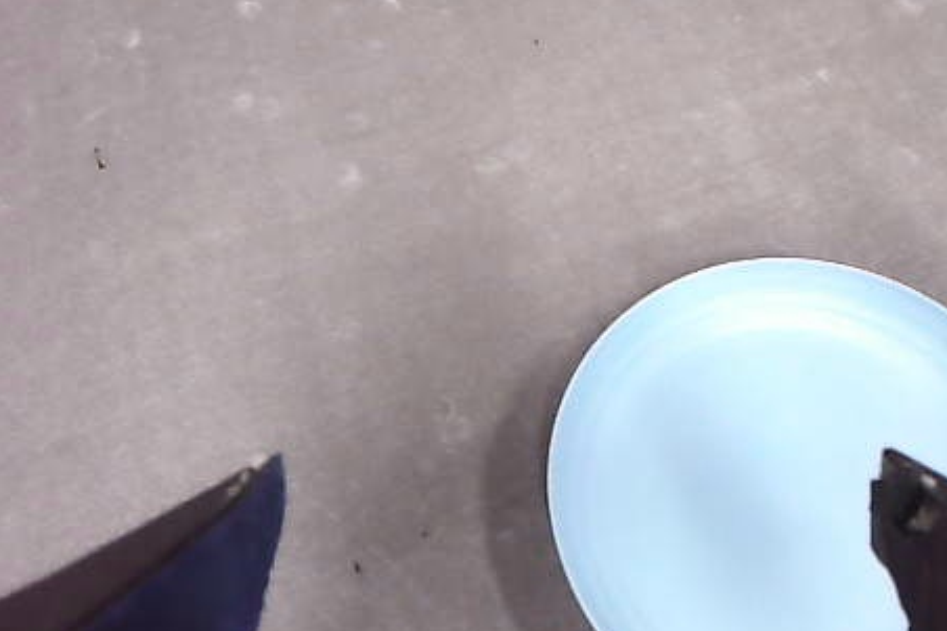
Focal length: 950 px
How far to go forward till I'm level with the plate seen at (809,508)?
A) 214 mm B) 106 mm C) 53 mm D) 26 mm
A
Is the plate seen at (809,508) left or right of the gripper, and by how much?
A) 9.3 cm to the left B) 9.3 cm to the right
B
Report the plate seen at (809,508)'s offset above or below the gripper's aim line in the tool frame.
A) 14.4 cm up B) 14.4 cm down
B
